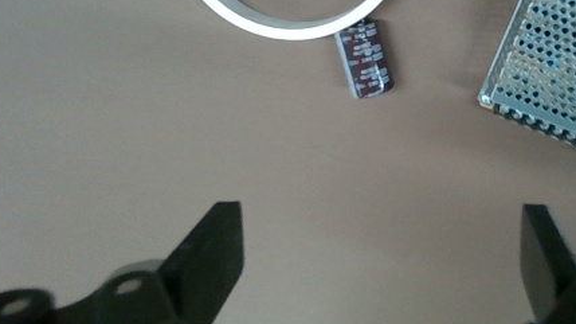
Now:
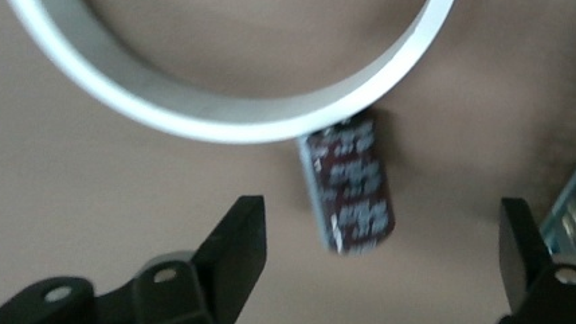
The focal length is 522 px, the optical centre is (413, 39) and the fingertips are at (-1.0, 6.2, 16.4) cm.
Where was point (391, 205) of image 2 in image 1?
[390, 70]
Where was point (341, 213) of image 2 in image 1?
[361, 72]
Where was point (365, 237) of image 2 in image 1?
[376, 86]
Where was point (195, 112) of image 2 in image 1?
[279, 27]
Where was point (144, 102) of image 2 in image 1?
[252, 23]
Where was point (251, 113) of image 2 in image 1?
[308, 25]
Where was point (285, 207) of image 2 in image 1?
[331, 80]
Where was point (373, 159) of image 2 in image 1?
[377, 43]
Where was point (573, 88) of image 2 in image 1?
out of view
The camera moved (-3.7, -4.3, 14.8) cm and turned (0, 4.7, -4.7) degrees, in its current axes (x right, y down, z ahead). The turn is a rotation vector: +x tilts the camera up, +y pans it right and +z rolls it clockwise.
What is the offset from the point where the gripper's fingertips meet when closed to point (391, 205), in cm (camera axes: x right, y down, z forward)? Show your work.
In image 1: (390, 70)
Lens distortion: small
With the camera's turn undone = (390, 70) rotated by (0, -4.7, 4.7) degrees = (344, 66)
Parallax in y = 66 - 205 = -139 px
Pixels from centre = 66 - 39 = 27 px
Depth = (focal length × move down - pixels from centre × move ahead) / parallax = (522 × (-4.3) - 27 × 14.8) / (-139) = (-2244.6 - 399.6) / (-139) = -2644.2 / (-139) = 19.0 cm
Right of the camera = (x - centre x) × depth / focal length = (391 - 413) × 19.0 / 522 = -0.8 cm
Down from the camera = (y - centre y) × depth / focal length = (205 - 39) × 19.0 / 522 = 6.0 cm
From the fingertips = (right, down, depth) - fingertips = (-0.8, 6.0, 19.0) - (-1.0, 6.2, 16.4) = (0.2, -0.2, 2.6) cm
Between the fingers? no
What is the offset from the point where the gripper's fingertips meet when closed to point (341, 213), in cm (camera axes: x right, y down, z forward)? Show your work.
In image 1: (361, 72)
Lens distortion: small
With the camera's turn undone = (361, 72) rotated by (0, -4.7, 4.7) degrees = (315, 66)
Parallax in y = 66 - 213 = -147 px
Pixels from centre = 66 - 39 = 27 px
Depth = (focal length × move down - pixels from centre × move ahead) / parallax = (522 × (-4.3) - 27 × 14.8) / (-147) = (-2244.6 - 399.6) / (-147) = -2644.2 / (-147) = 18.0 cm
Right of the camera = (x - centre x) × depth / focal length = (341 - 413) × 18.0 / 522 = -2.5 cm
Down from the camera = (y - centre y) × depth / focal length = (213 - 39) × 18.0 / 522 = 6.0 cm
From the fingertips = (right, down, depth) - fingertips = (-2.5, 6.0, 18.0) - (-1.0, 6.2, 16.4) = (-1.5, -0.2, 1.6) cm
Between the fingers? no
